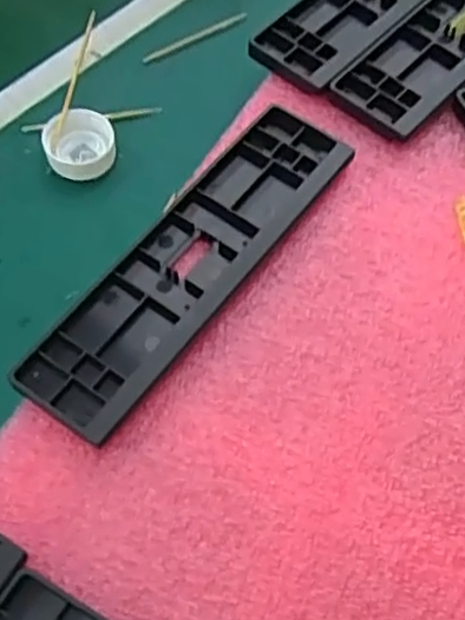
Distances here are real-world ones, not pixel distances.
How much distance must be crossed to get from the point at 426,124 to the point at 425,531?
0.18m

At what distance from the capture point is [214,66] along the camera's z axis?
1.231 ft

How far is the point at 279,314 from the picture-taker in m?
0.28

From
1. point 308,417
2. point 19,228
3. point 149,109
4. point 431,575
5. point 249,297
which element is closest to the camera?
point 431,575

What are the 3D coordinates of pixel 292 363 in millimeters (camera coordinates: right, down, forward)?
(22, 20, 264)

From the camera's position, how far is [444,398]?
0.26 meters

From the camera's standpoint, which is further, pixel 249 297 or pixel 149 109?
pixel 149 109

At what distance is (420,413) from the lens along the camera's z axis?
25.4cm

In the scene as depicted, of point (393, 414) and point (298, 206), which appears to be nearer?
point (393, 414)

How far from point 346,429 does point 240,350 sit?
1.90 inches

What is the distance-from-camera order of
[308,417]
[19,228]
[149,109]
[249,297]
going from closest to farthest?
[308,417]
[249,297]
[19,228]
[149,109]

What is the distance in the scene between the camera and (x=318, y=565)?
0.23 m

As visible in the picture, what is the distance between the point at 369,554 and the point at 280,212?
13.6cm

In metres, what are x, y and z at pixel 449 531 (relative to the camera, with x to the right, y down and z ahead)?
(0.071, 0.073, 0.231)

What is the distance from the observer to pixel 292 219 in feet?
0.97

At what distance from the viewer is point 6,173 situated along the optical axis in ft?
1.09

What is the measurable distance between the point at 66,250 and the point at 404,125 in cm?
15.4

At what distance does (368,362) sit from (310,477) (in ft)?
0.16

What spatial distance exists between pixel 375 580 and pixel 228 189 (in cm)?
16.1

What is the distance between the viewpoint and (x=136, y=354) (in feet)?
0.85

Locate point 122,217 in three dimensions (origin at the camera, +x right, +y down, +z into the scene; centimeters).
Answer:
(-4.8, -3.9, 32.7)

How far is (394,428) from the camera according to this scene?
0.25 meters

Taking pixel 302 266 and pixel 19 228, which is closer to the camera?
pixel 302 266
